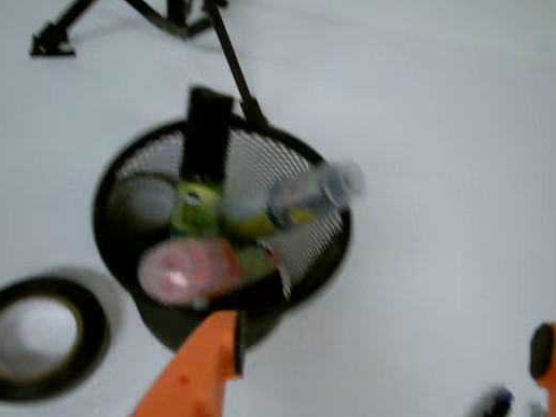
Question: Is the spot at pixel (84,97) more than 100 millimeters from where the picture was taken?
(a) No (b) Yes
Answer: (b) Yes

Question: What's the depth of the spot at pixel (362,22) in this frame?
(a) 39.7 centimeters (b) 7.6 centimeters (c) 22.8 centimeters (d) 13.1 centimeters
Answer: (a) 39.7 centimeters

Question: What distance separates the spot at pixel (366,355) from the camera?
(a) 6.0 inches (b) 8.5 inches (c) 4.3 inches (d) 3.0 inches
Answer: (b) 8.5 inches

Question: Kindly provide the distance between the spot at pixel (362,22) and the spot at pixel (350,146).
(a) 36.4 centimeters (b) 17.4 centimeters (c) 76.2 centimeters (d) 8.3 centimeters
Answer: (b) 17.4 centimeters

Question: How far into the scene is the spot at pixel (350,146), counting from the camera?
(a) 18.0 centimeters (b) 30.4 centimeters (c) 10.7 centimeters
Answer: (b) 30.4 centimeters

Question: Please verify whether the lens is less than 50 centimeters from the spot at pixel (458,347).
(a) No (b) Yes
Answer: (b) Yes

